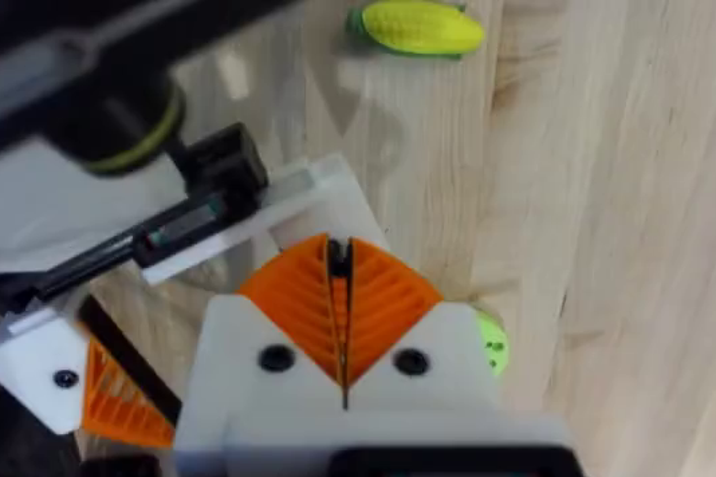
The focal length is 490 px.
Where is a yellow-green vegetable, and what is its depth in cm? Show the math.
Location: (417, 27)
Opposite edges: (345, 25), (483, 31)
Span in the image = sqrt((483 - 345)^2 + (31 - 25)^2) = 138 px
Real span ≈ 8.9 cm
Depth = focal length * real span / span in the image = 490 * 8.9 / 138 = 31.6 cm
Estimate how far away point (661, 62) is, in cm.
35.7
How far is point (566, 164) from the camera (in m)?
0.382
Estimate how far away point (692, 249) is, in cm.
42.6
